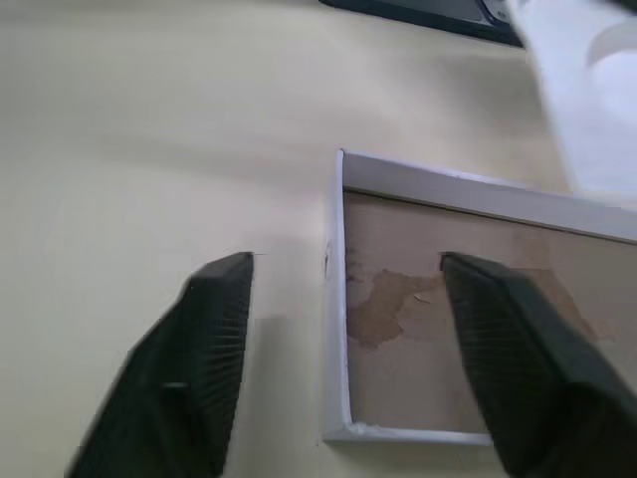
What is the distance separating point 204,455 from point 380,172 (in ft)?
0.358

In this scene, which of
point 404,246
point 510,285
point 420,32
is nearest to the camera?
point 510,285

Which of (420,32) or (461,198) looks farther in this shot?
(420,32)

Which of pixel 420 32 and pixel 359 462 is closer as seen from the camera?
pixel 359 462

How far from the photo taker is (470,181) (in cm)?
15.3

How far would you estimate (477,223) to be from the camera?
158 mm

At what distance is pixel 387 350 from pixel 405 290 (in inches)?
0.97

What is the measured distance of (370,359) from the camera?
118mm

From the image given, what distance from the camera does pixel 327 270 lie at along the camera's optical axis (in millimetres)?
129

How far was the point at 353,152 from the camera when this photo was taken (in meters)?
0.137

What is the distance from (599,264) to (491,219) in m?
0.052

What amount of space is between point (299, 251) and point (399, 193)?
1.95 inches

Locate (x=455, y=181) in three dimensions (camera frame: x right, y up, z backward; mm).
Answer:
(55, 22, -153)

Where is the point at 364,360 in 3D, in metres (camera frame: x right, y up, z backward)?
(0.015, -0.036, -0.117)

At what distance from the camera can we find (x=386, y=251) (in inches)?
5.69

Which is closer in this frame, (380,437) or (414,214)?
(380,437)

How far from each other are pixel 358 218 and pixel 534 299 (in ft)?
0.283

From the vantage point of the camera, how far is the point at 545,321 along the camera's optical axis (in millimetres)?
63

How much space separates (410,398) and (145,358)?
0.259ft

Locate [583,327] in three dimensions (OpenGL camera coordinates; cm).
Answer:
(10.1, -3.3, -14.5)

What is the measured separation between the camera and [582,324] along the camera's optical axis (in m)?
0.146

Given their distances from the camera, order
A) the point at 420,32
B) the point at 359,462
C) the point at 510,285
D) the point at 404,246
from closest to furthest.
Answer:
the point at 510,285
the point at 359,462
the point at 404,246
the point at 420,32

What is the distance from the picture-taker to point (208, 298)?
0.231ft
